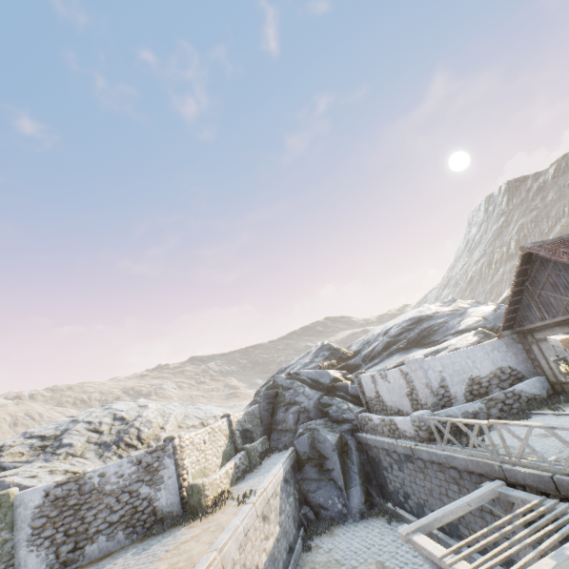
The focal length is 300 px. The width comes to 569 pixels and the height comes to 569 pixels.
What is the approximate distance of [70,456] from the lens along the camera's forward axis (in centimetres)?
1754

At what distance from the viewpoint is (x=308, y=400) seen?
20.6 meters

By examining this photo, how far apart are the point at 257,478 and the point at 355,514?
5.18m

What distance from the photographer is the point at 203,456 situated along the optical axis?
15512 mm

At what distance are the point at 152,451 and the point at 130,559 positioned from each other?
142 inches

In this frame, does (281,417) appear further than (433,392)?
Yes

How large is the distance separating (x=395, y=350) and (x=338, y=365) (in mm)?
5512

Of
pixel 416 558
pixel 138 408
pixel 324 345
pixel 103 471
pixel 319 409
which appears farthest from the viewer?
pixel 324 345

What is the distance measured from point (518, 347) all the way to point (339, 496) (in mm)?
11609

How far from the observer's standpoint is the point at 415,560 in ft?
36.9

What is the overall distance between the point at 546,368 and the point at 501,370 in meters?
1.58

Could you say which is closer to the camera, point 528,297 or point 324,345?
point 528,297

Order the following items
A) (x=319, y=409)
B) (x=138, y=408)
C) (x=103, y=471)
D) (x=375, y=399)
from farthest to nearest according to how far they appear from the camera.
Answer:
(x=138, y=408) > (x=319, y=409) > (x=375, y=399) > (x=103, y=471)

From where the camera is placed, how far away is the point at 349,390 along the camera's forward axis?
2147 centimetres

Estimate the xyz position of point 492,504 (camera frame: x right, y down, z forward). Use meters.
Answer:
(5.34, 5.68, 8.00)

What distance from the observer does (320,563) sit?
42.1 feet

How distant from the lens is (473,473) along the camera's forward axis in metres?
10.1

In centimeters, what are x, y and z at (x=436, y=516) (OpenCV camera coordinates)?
(375, 574, 768)

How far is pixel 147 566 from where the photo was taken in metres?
9.44

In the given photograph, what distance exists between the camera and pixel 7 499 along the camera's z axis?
11096 mm

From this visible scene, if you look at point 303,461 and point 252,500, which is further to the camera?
point 303,461

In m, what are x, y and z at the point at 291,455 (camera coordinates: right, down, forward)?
(0.39, 10.04, 18.08)

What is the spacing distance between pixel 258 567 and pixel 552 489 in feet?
30.2
